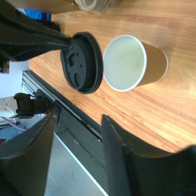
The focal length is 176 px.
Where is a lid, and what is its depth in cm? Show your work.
Location: (82, 63)
Edges: (76, 33), (88, 93)
Size in pixels = √((88 − 76)² + (93 − 33)²) = 61 px
Physical size ≈ 8.6 cm
Depth = focal length × physical size / size in pixels = 176 × 8.6 / 61 = 24.8 cm
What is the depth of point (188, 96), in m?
0.288
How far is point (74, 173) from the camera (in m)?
0.582
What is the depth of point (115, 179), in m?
0.091
